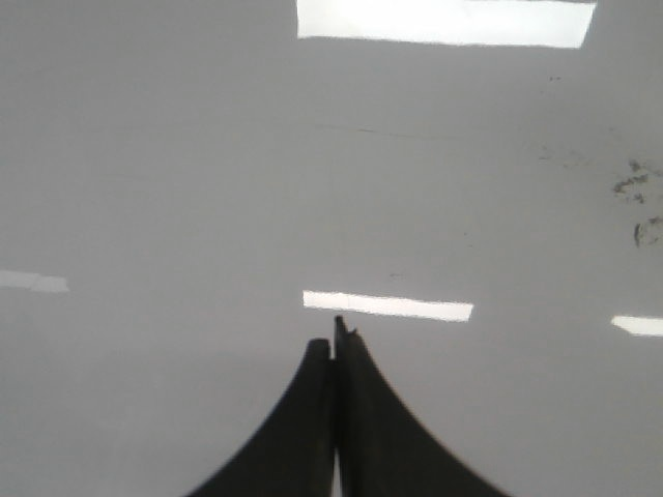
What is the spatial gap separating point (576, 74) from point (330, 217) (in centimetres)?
19.5

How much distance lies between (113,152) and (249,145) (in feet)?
0.307

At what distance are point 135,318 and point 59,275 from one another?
0.198ft

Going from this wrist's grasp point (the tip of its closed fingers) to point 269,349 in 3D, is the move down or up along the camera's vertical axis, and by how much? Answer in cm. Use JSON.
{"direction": "down", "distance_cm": 3.9}

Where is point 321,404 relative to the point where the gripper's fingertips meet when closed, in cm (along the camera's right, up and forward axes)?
(-0.3, 0.4, -3.3)

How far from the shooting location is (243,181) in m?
0.343

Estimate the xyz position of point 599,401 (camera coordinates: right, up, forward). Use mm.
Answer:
(157, -98, 305)

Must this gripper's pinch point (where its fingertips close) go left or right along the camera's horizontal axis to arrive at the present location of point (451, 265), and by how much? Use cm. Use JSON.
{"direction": "right", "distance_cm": 7.4}

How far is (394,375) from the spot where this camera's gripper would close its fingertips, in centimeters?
20.9

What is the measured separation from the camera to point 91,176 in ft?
1.145

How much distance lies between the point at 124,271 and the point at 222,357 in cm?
8.8

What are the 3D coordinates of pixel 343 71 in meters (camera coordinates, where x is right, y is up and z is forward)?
(0.006, 0.116, 0.355)

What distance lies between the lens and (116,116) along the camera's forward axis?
0.355 metres

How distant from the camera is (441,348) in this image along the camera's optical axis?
318 millimetres

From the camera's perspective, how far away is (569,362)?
311 mm

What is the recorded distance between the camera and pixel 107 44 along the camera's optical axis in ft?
1.197

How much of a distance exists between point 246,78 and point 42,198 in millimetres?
162

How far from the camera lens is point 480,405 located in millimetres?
309

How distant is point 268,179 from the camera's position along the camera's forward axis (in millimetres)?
343

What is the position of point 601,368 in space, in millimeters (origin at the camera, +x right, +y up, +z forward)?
(161, -79, 309)

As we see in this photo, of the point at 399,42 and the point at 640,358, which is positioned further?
the point at 399,42

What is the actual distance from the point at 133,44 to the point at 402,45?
19.1 centimetres

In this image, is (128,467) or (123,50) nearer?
(128,467)

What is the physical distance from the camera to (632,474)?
0.294 metres
